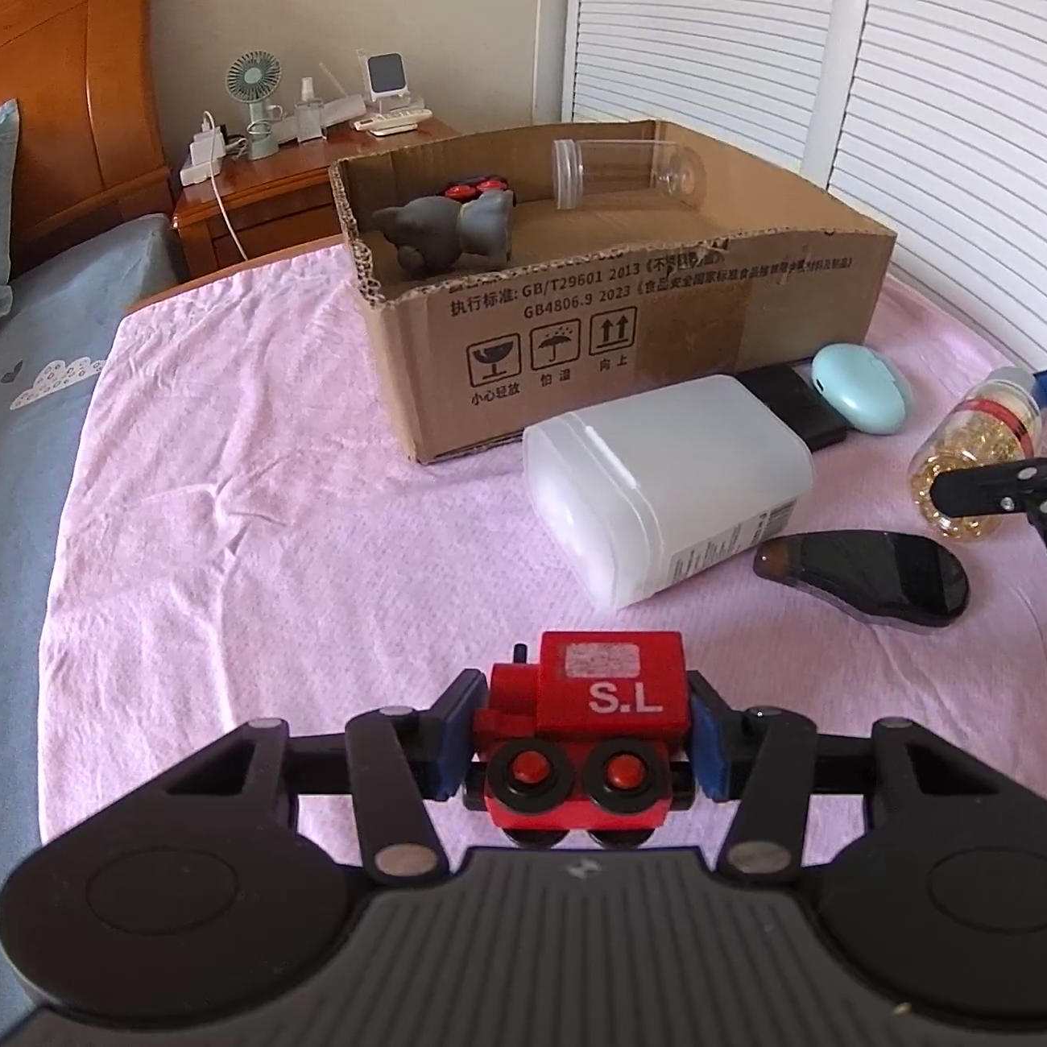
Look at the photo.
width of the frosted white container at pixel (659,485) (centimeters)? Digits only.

6.1

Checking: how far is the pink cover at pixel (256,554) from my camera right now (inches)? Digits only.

7.9

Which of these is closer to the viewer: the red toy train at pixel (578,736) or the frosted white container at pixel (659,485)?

red toy train

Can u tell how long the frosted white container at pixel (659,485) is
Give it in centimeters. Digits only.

8.8

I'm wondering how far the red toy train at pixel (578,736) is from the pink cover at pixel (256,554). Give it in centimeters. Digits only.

15.1

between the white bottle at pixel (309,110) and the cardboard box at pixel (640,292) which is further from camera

white bottle

